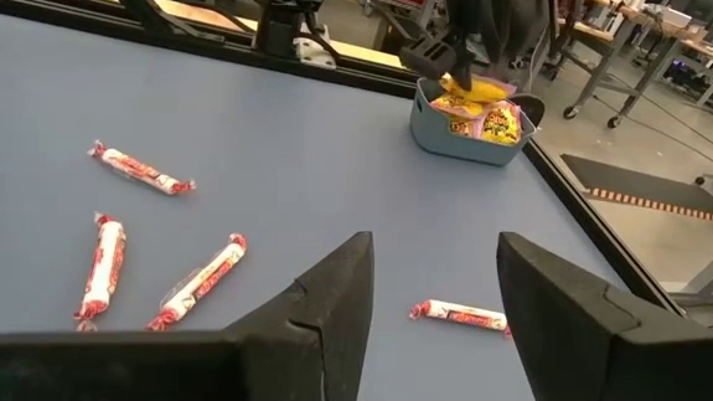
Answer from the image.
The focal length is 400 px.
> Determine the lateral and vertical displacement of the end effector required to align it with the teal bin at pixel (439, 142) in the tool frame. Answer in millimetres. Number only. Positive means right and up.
(+37, -75)
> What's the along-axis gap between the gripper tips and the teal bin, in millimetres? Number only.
379
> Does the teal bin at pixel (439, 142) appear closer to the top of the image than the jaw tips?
yes
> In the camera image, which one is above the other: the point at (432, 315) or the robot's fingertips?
the robot's fingertips
